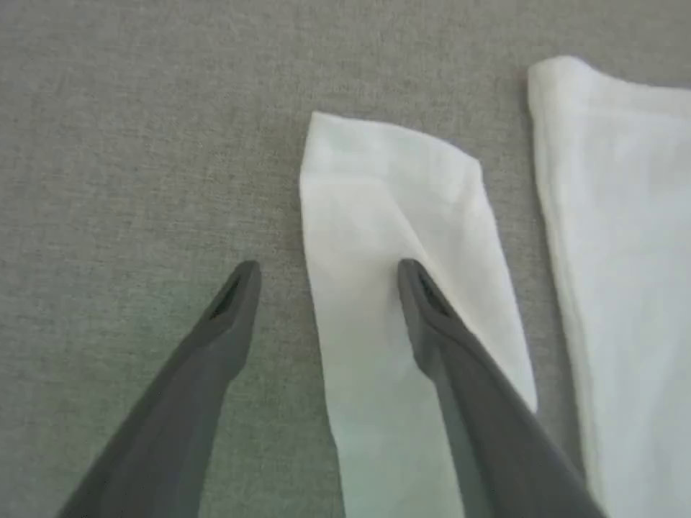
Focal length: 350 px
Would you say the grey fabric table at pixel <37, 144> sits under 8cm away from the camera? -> no
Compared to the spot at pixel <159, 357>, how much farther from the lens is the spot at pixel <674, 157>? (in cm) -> Something like 2.6cm.
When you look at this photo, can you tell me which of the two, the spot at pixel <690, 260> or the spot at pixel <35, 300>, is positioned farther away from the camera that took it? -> The spot at pixel <690, 260> lies farther out.
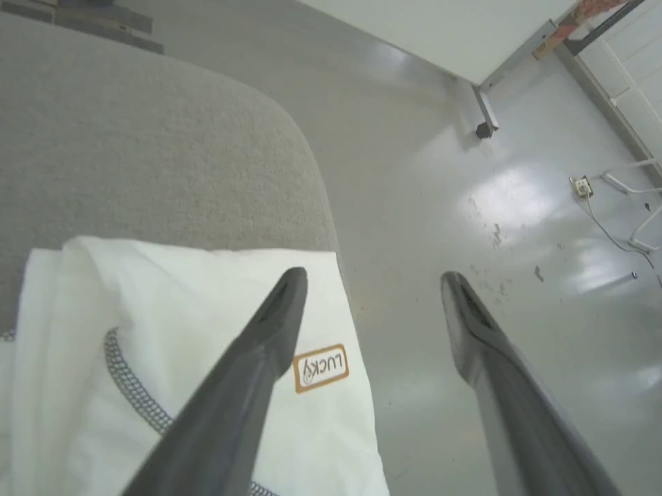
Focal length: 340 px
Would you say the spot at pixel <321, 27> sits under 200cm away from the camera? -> yes
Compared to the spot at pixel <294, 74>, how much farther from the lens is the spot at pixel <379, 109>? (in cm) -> Something like 13.5cm.
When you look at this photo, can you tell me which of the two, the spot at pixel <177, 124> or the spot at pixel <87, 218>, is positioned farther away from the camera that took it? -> The spot at pixel <177, 124> lies farther out.
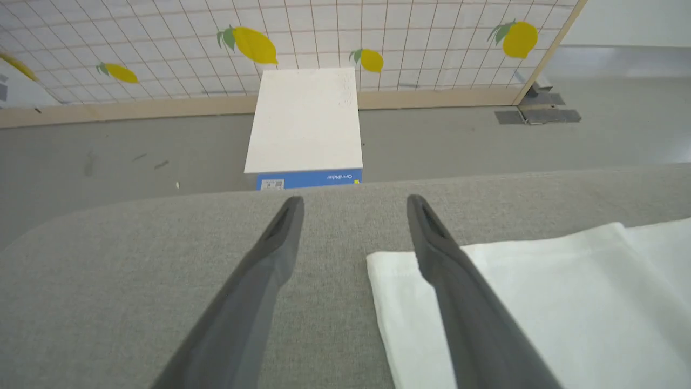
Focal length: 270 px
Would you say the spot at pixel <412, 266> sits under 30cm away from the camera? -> yes
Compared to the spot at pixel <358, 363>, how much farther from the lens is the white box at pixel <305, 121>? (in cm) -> Something like 40.5cm.
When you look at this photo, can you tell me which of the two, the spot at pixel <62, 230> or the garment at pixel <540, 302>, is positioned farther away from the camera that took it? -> The spot at pixel <62, 230> lies farther out.
